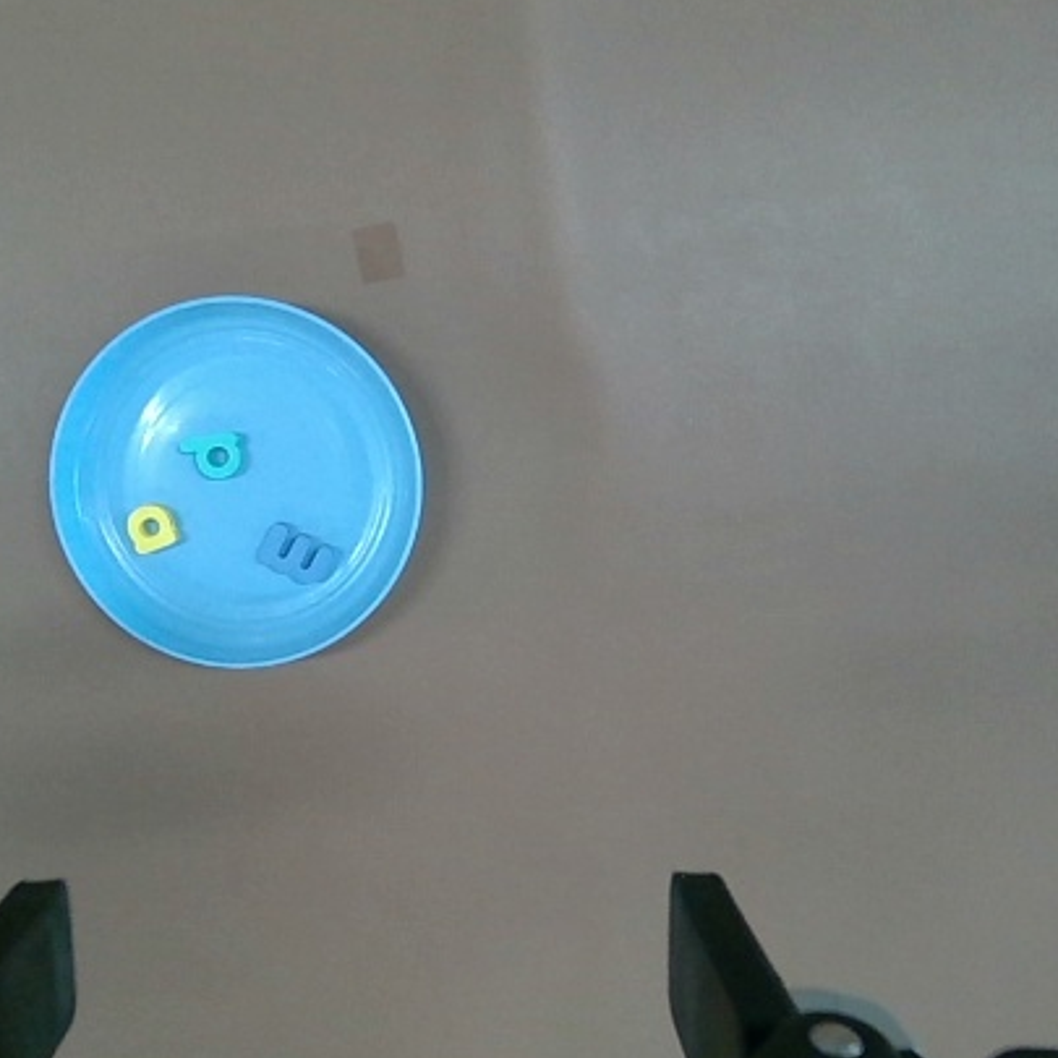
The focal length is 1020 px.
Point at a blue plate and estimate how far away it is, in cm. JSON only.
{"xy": [236, 476], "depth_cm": 55.7}
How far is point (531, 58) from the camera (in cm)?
53.8
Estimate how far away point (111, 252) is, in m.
0.549
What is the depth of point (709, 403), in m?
0.556
